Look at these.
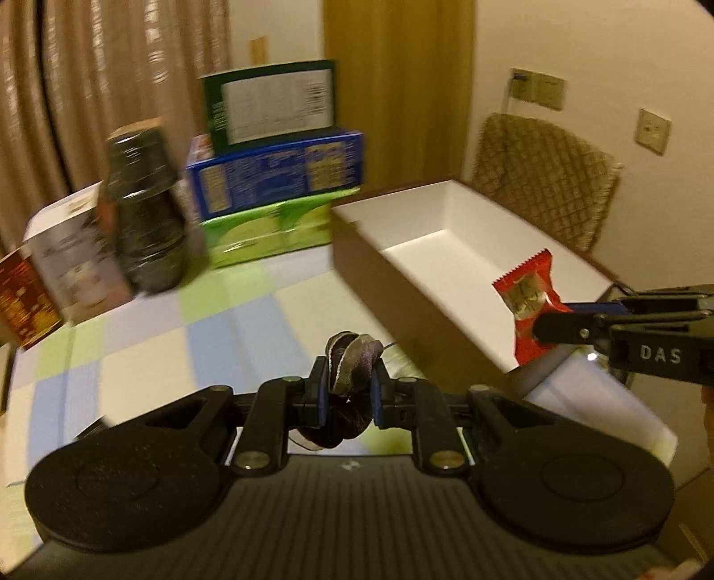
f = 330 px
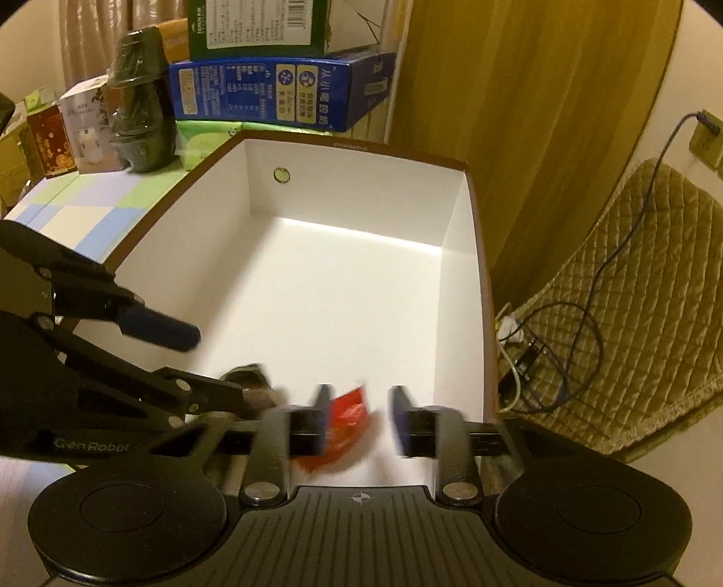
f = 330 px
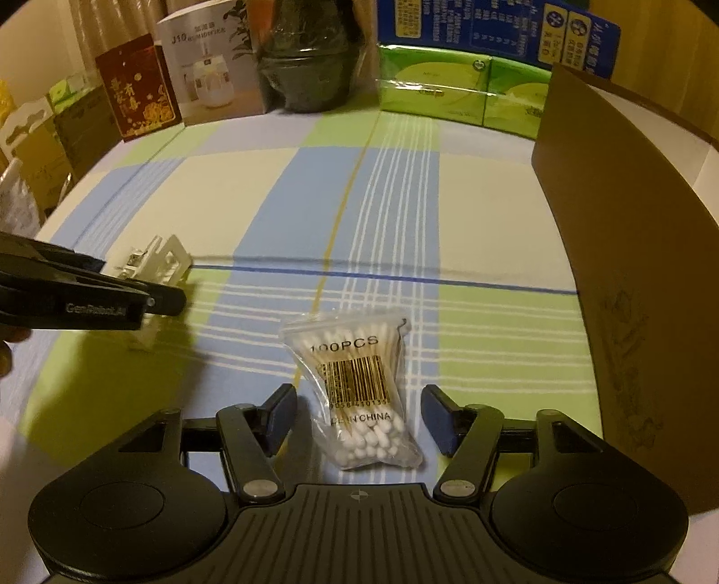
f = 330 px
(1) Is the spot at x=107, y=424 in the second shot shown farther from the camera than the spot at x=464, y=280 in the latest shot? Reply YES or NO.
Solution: NO
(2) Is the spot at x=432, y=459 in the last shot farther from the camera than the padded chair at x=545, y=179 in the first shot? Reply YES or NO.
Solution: NO
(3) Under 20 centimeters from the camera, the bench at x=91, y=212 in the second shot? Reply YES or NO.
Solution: NO
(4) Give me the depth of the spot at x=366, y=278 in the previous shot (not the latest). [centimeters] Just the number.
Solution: 34.8
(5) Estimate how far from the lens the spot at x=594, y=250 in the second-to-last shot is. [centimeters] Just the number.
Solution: 52.7
